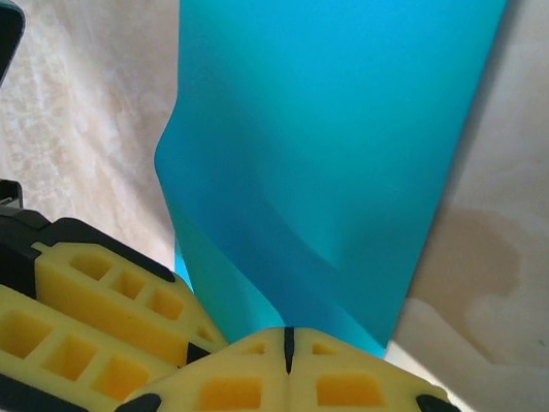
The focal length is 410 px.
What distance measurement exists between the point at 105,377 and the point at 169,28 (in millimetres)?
105

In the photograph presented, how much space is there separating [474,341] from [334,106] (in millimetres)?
57

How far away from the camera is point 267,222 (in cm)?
12.1

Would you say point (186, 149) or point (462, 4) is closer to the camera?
point (462, 4)

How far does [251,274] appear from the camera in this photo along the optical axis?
0.432 feet

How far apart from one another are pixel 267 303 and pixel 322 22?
0.083 meters

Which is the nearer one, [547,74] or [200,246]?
[547,74]

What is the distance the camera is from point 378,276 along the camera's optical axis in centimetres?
9.5

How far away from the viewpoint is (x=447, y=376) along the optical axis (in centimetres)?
8.8

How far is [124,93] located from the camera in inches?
6.77

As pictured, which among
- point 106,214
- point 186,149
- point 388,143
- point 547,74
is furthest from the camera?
point 106,214

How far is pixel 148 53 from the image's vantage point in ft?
0.487

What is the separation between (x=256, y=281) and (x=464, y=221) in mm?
72

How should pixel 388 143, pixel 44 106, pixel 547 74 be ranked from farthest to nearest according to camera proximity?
1. pixel 44 106
2. pixel 388 143
3. pixel 547 74

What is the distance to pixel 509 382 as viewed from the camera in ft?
0.254

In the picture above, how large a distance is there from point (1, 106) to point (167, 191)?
0.302 metres

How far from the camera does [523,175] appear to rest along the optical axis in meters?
0.066

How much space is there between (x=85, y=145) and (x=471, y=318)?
8.35 inches

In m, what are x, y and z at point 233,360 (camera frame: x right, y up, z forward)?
(-0.007, -0.028, 0.076)

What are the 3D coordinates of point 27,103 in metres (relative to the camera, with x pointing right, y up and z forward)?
(-0.181, 0.075, 0.299)

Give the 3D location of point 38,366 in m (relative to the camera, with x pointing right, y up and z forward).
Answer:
(-0.048, -0.032, 0.083)

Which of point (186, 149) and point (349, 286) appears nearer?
point (349, 286)

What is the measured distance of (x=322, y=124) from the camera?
95 millimetres
